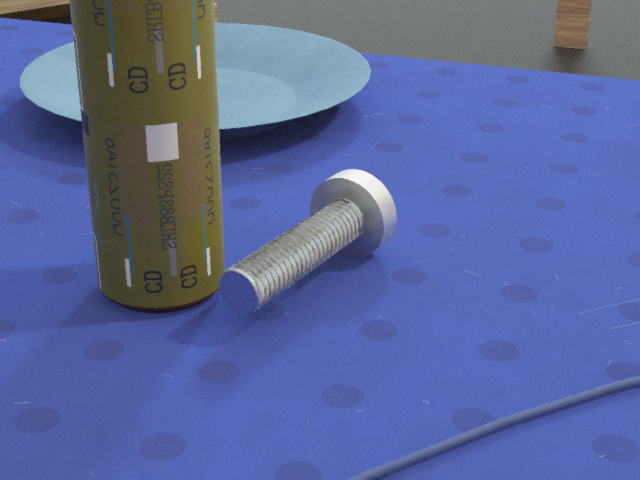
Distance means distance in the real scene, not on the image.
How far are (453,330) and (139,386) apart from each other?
4.90 inches

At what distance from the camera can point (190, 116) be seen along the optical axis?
412 mm

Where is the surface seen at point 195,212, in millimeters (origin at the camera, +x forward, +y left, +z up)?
(430, 49, 11)

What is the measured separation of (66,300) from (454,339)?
16.0cm

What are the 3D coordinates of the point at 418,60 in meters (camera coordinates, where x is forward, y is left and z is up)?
(0.756, -0.068, 0.123)

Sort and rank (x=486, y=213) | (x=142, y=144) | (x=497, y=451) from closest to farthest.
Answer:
1. (x=497, y=451)
2. (x=142, y=144)
3. (x=486, y=213)

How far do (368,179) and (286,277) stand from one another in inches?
2.70

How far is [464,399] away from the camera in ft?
1.288

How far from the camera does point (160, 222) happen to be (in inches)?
16.71

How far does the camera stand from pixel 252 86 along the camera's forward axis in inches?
27.26

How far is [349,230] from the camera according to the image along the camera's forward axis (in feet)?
1.541

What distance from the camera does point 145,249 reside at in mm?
429

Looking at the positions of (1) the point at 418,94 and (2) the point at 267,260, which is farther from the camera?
(1) the point at 418,94

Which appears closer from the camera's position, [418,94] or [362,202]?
[362,202]

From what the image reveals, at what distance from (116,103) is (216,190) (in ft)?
0.186

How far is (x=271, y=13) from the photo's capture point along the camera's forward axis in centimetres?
394.5

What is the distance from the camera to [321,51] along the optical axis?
2.343 ft
